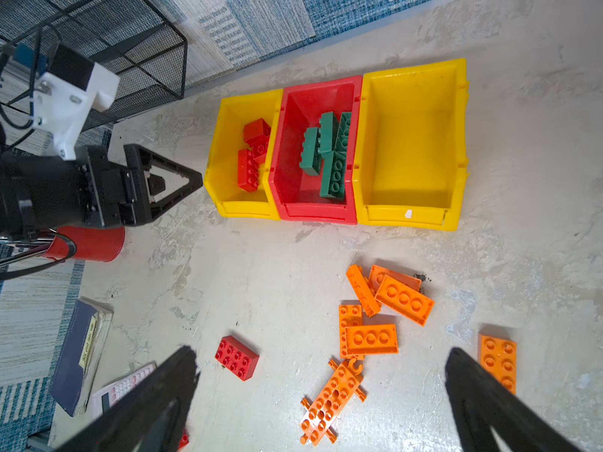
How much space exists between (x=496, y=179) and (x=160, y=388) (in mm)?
378

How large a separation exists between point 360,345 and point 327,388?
67 millimetres

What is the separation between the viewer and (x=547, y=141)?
0.941 ft

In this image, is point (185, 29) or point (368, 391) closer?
point (368, 391)

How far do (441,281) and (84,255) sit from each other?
667 mm

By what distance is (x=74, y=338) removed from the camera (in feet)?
1.91

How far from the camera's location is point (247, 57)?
1.816ft

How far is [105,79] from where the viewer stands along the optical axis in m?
0.25

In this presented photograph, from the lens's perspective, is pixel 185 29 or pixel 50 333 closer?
pixel 185 29

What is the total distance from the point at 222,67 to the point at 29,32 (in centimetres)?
35.9

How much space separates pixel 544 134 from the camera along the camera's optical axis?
28.9cm

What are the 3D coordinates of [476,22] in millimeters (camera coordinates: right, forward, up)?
(258, 352, 280)

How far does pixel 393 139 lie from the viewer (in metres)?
0.37

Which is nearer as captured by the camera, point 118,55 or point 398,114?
point 398,114

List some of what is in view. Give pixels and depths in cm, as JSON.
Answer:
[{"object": "bare yellow bin", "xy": [409, 136], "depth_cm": 35.9}]

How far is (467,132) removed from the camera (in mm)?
328

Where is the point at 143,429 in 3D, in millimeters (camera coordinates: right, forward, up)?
(-42, 73, -52)

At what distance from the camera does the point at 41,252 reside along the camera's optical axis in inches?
19.70
